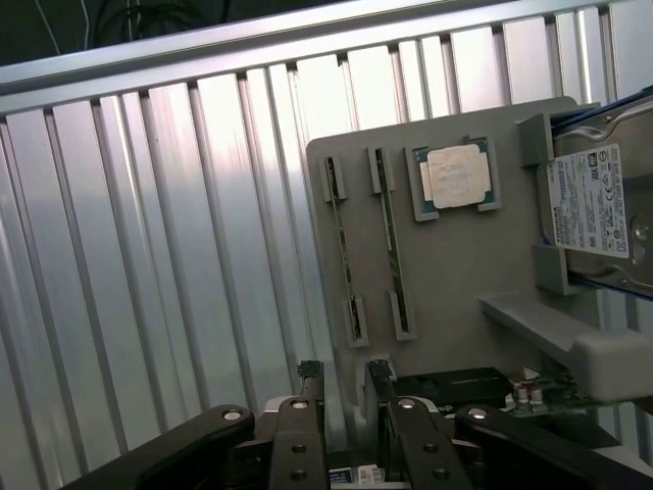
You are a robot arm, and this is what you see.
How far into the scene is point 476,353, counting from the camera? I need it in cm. Its depth is about 31.8 cm.
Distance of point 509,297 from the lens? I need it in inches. Around 12.1 in.
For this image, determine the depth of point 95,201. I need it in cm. That's 32.9 cm.
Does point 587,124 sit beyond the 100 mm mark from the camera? Yes
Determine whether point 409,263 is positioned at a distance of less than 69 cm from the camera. Yes
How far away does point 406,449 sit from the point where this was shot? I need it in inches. Around 3.3 in.
